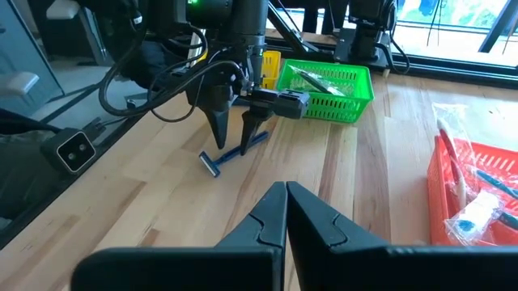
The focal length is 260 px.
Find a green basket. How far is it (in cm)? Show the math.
Position in the image: (332, 107)
Edges: (277, 86), (373, 96)
Size in pixels = √((373 - 277)² + (96 - 86)²) = 97 px
Real size ≈ 15.5 cm
Depth = focal length × real size / size in pixels = 260 × 15.5 / 97 = 41.5 cm
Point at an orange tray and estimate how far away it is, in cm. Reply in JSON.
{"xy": [497, 160], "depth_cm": 32.3}
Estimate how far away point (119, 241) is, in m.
0.288
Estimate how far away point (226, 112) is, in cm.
36.5
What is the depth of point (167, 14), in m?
0.232
